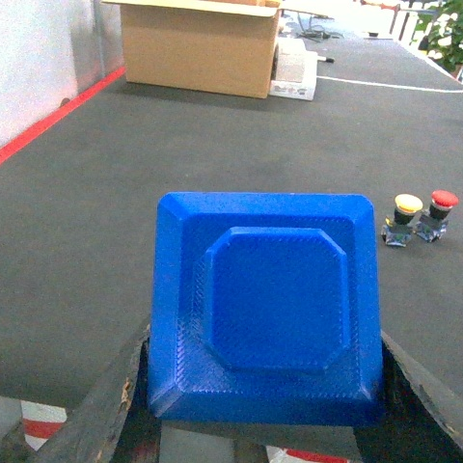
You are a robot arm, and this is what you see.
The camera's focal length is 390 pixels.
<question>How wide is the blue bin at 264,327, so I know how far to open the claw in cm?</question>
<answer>4.4</answer>
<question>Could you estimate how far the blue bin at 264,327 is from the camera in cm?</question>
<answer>7.3</answer>
